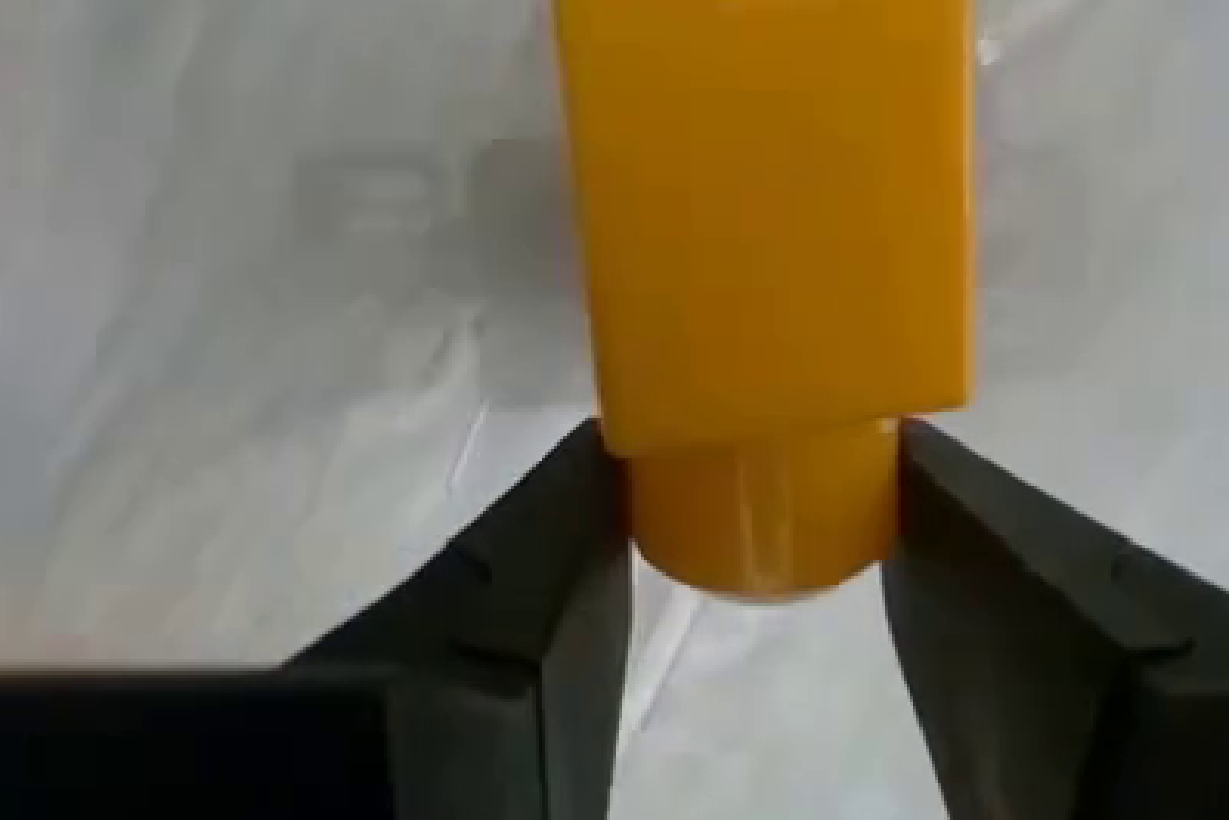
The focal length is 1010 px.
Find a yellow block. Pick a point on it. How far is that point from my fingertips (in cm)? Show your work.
Where the fingertips would meet: pixel (738, 471), depth ≈ 10.9 cm
Yellow block: pixel (769, 72), depth ≈ 7.6 cm
Forward = object depth - fingertip depth = 7.6 - 10.9 = -3.3 cm
Right of the fingertips ≈ -0.1 cm
Down from the fingertips ≈ -3.6 cm
Straight-line distance = sqrt(forward^2 + right^2 + down^2) = sqrt((-3.3)^2 + (-0.1)^2 + (-3.6)^2) = 4.9 cm
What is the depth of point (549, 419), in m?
0.138
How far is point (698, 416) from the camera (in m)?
0.083
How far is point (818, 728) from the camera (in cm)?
15.1
